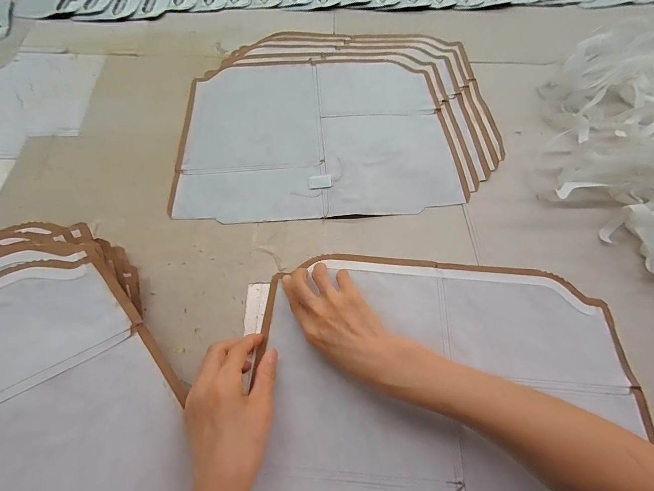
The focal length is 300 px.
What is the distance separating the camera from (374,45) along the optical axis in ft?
1.895

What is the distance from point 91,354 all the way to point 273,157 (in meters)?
0.327

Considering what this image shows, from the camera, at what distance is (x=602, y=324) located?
355 mm

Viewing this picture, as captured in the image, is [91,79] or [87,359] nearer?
[87,359]

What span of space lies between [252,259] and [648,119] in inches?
26.02

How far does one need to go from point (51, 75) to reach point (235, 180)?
43.1 centimetres

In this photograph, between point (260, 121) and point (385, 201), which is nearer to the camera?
point (385, 201)

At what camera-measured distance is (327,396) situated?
32.2cm

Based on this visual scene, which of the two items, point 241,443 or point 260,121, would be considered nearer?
point 241,443

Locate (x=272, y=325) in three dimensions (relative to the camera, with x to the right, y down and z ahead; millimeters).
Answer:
(-64, 94, 349)

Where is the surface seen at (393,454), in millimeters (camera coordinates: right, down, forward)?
(67, 211, 299)

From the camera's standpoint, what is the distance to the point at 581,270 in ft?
1.334

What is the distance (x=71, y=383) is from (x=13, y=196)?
335mm

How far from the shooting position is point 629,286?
0.384 metres

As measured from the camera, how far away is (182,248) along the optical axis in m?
0.381

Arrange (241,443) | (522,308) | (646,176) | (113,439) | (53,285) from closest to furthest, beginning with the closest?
(241,443) < (113,439) < (53,285) < (522,308) < (646,176)

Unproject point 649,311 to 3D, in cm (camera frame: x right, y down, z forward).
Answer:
(39.9, 8.2, 36.8)

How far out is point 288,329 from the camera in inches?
13.61

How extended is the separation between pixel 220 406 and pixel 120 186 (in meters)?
0.349

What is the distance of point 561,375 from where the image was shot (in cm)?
33.3

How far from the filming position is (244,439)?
0.238m

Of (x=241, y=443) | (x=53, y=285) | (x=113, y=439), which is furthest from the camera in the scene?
(x=53, y=285)
